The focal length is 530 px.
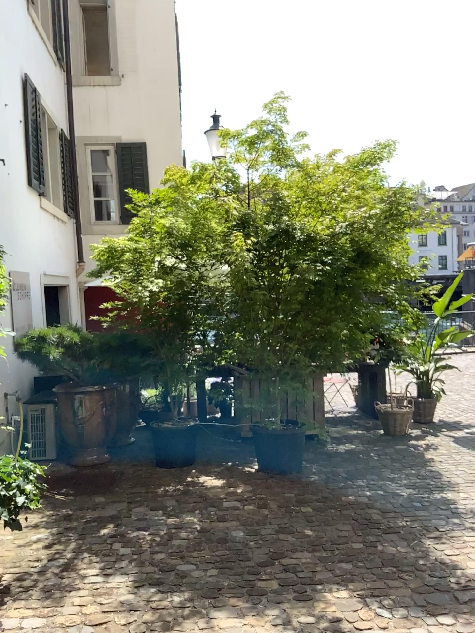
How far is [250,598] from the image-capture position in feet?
8.59

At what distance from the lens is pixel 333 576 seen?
9.30 feet

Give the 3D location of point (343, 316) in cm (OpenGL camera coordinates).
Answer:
(94, -2, -469)

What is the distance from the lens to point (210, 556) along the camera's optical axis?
3.08 metres

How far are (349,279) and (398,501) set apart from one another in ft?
6.15

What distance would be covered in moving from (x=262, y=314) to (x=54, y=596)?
2.65 metres

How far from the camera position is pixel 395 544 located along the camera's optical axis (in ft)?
10.6

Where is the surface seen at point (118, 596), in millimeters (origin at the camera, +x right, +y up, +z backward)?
(-608, -1430, -2682)

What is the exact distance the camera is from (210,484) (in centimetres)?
441

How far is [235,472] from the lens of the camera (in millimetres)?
4781

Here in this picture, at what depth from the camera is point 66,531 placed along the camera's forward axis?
352 cm

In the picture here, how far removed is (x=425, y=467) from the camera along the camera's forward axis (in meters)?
4.75

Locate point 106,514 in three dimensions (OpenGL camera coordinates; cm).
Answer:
(-96, -145, -382)

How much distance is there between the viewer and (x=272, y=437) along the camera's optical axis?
15.7ft

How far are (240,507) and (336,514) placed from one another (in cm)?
70
